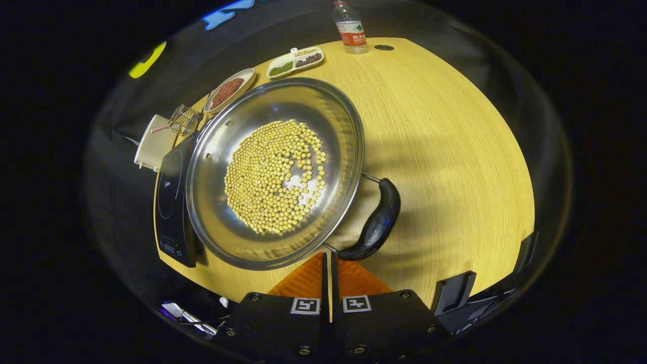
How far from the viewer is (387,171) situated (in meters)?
0.196

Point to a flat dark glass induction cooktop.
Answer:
[171,202]

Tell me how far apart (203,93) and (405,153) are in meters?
0.805

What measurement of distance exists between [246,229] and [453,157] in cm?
31.9

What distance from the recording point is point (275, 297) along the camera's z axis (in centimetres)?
6.4

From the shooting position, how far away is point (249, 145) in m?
0.243

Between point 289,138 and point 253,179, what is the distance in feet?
0.289

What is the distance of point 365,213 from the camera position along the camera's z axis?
0.190m

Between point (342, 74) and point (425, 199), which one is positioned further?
point (342, 74)

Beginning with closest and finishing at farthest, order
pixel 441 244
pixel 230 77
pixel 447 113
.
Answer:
pixel 441 244 < pixel 447 113 < pixel 230 77

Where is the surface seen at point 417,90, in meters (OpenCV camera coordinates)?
(0.172, -0.200, 0.211)

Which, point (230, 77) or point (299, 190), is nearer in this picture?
point (299, 190)

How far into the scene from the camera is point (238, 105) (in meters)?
0.216

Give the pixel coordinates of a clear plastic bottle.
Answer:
(350, 28)

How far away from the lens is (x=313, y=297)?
74mm

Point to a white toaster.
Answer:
[154, 144]

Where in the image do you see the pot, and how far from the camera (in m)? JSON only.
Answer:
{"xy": [275, 172], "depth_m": 0.217}

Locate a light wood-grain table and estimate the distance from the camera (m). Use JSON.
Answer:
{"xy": [455, 151], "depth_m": 0.174}

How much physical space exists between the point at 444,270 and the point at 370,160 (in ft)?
0.663

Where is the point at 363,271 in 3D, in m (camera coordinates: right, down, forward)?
(0.029, 0.072, 0.101)

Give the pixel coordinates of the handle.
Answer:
(377,223)

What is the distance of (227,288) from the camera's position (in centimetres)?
21.6

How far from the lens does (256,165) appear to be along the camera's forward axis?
231 millimetres
